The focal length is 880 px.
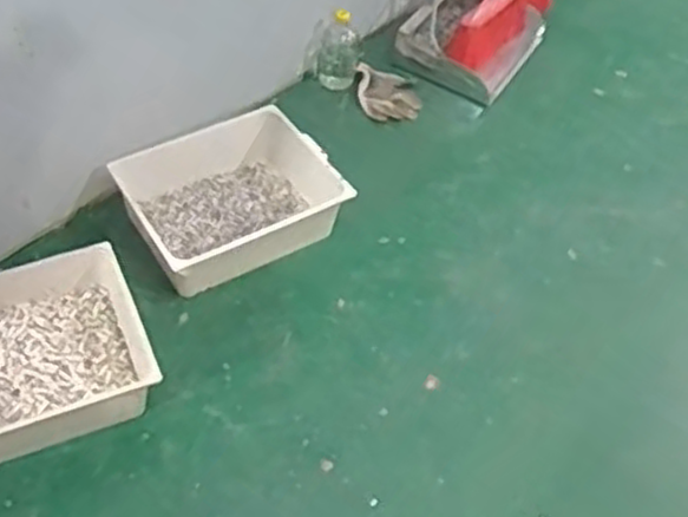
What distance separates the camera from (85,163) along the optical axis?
1.523m

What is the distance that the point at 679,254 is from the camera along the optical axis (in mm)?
1644

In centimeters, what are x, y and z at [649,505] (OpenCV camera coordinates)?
(41.9, 34.1, 134.9)

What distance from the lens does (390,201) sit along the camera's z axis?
170.5 centimetres

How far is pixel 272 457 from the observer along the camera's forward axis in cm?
130.2

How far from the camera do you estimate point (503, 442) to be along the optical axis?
1.371m

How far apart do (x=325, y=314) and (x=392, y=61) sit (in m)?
0.720

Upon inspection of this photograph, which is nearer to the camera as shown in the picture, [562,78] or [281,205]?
[281,205]

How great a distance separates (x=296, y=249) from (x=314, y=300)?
10.6 cm

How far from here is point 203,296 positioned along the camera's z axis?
4.832 ft

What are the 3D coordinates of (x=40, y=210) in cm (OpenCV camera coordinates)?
(-53.9, -8.3, 150.3)

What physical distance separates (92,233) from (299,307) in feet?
1.462

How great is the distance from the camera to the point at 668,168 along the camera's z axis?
5.878 ft

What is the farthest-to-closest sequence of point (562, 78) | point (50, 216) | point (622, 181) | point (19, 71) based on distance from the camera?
point (562, 78), point (622, 181), point (50, 216), point (19, 71)

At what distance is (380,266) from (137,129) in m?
0.507

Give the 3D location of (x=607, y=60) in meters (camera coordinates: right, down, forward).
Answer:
(0.575, -0.442, 2.016)

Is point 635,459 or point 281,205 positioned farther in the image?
point 281,205

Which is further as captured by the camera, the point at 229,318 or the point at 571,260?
the point at 571,260

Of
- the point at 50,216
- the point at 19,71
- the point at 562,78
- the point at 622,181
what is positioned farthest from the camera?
the point at 562,78

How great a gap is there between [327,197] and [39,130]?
52.1cm

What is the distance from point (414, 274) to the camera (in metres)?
1.566

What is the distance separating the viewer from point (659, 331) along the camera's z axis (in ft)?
5.083

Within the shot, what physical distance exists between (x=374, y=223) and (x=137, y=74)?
51.7 cm
